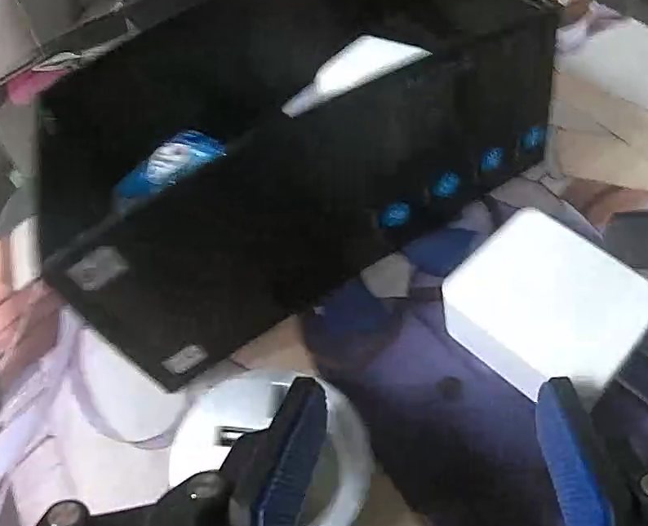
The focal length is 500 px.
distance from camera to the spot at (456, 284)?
~13.9 centimeters
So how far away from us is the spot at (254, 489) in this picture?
~8.1 centimeters
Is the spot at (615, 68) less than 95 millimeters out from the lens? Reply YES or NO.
NO
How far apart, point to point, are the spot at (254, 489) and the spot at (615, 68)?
~25.7 centimeters
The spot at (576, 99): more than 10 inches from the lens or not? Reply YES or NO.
NO
